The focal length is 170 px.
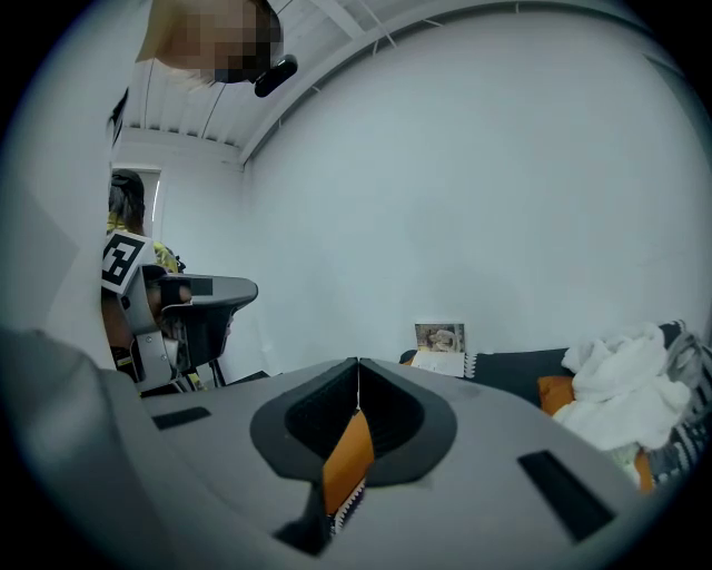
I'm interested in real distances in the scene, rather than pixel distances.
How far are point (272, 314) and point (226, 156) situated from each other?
204.6cm

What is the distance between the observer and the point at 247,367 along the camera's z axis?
5.129 feet

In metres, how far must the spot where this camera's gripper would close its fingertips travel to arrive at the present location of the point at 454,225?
0.721

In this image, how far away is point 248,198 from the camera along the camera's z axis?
5.377ft

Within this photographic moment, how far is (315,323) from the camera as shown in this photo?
1162mm

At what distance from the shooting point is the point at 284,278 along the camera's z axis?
1.332 m

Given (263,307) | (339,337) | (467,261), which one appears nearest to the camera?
(467,261)

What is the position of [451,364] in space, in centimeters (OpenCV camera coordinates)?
(38.1, 34.4, 59.8)

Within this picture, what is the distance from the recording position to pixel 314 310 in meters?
1.152

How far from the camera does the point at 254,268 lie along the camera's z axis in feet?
5.463

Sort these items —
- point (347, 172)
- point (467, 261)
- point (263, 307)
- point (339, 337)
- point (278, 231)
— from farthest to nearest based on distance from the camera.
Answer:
point (263, 307)
point (278, 231)
point (339, 337)
point (347, 172)
point (467, 261)

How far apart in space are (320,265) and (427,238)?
0.672 m

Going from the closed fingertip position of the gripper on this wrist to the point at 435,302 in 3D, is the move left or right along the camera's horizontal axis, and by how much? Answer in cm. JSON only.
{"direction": "right", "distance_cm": 34.8}

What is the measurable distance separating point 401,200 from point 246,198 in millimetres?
1880

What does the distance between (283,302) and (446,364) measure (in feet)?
4.217

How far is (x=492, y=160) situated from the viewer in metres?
0.491

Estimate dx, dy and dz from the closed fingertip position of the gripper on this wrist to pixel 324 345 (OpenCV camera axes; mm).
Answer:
(-237, 407, 1031)

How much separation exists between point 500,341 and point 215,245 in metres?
2.389

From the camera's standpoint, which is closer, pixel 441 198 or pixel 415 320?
pixel 441 198

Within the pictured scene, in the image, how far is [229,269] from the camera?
1556 millimetres

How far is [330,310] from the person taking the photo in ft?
3.480

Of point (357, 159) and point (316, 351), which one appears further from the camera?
point (316, 351)

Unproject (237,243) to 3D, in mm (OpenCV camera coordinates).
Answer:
(-1371, -431, 1634)

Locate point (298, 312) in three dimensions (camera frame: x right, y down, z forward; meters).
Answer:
(-0.470, 0.244, 1.261)

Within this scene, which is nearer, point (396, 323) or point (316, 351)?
point (396, 323)

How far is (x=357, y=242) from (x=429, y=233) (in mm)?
383

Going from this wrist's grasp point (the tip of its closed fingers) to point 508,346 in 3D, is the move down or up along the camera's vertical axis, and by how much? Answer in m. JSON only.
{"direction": "down", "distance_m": 0.220}
